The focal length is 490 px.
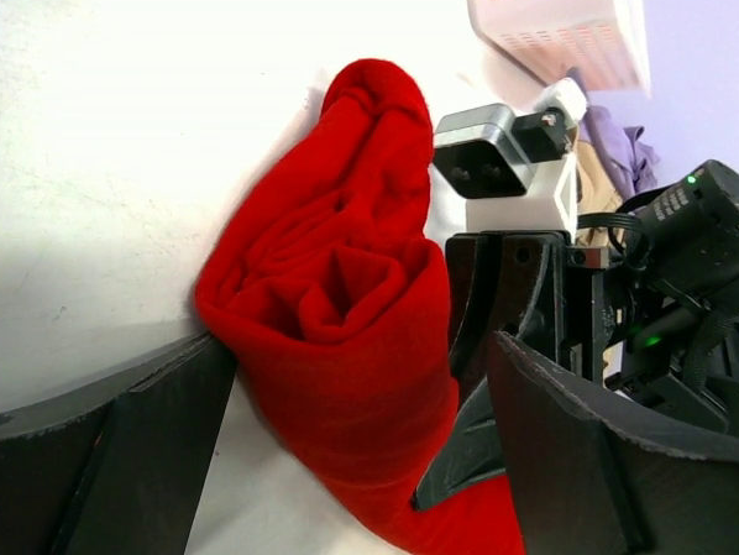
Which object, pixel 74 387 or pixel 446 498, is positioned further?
pixel 446 498

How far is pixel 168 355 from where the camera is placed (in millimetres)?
116

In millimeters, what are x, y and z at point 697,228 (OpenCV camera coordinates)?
(159, -24, 229)

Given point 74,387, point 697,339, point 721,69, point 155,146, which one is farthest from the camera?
point 721,69

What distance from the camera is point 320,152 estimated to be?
0.520 feet

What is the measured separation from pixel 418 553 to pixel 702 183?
0.702 ft

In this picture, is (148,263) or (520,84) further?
(520,84)

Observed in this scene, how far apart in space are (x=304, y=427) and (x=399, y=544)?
0.084 metres

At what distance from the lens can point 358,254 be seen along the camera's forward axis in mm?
138

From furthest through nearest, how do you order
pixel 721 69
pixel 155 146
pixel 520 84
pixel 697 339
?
pixel 721 69
pixel 520 84
pixel 697 339
pixel 155 146

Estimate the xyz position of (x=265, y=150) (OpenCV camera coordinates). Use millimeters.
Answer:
(-38, -46, 176)

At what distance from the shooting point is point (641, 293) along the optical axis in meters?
0.267

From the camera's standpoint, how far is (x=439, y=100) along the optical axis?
0.310 meters

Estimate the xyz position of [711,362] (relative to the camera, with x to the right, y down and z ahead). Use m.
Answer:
(0.193, 0.048, 0.267)

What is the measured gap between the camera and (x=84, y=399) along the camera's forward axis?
0.088 metres

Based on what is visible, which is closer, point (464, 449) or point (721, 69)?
point (464, 449)

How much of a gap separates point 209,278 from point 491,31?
32.8 cm

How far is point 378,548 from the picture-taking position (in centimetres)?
21.2

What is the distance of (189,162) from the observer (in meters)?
0.149

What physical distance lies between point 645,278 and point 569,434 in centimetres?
20.6

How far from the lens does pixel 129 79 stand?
0.134m

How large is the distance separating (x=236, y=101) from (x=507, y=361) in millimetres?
123

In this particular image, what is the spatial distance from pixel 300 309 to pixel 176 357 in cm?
3.3
